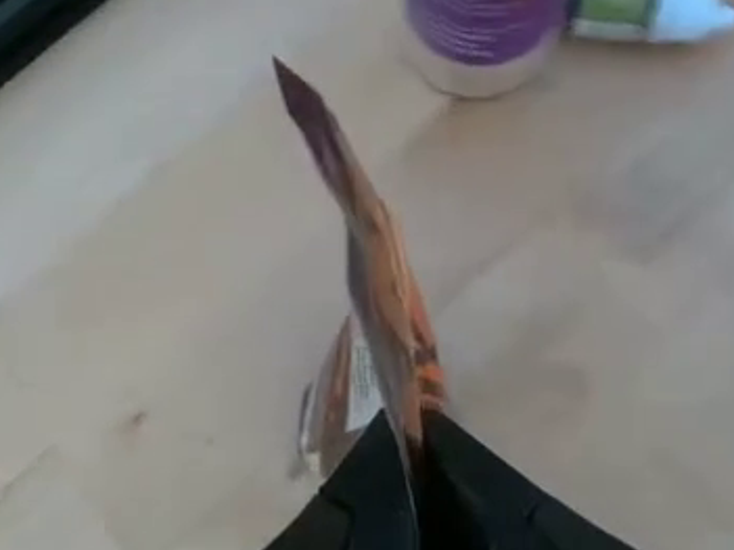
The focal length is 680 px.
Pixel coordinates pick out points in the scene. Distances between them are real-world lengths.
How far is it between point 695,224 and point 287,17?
144 mm

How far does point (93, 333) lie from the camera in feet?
0.67

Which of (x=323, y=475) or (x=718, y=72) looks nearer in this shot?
(x=323, y=475)

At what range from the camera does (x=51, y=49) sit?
0.767 feet

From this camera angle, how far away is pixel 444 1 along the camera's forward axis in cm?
17.6

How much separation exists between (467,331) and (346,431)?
45mm

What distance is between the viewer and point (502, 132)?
213 millimetres

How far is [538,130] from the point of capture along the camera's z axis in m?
0.21

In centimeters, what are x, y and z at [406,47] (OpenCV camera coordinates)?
(1.2, -7.2, 21.8)

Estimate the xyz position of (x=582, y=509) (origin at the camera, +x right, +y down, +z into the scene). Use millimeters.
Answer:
(58, 64, 182)

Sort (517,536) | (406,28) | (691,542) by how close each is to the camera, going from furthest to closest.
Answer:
(406,28) → (691,542) → (517,536)

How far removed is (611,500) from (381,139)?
0.12m

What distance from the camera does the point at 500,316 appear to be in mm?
198

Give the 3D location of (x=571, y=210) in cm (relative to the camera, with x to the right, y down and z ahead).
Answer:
(6.1, -1.9, 20.5)

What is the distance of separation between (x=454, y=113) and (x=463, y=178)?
22mm

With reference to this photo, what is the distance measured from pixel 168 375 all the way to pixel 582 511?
0.12m

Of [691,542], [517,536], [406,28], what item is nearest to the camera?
[517,536]

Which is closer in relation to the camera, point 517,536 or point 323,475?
point 517,536

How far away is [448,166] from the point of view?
21.2cm

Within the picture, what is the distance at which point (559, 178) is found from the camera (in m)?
0.21

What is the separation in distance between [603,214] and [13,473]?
192mm

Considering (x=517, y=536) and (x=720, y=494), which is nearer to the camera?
(x=517, y=536)

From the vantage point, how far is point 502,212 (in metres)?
0.21
